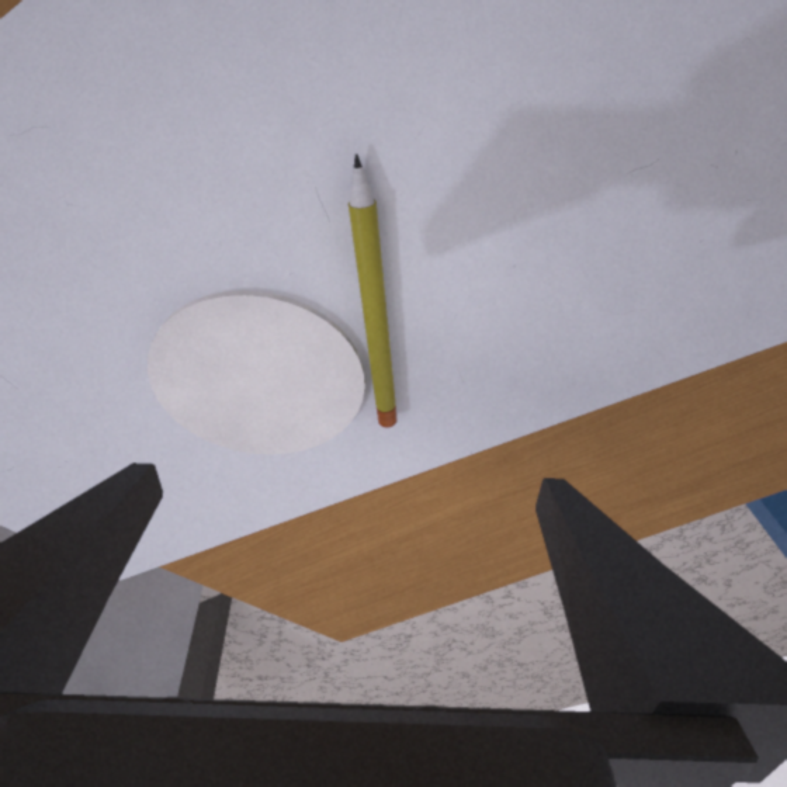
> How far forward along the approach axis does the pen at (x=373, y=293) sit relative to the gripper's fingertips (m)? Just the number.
0.080
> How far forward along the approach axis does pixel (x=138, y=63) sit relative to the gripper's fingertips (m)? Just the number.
0.070
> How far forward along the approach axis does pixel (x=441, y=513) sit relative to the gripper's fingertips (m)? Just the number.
0.129
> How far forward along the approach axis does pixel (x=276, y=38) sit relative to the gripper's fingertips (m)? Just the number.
0.073
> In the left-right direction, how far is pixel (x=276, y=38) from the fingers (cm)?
2.3 left
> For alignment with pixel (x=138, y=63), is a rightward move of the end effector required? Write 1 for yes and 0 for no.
0
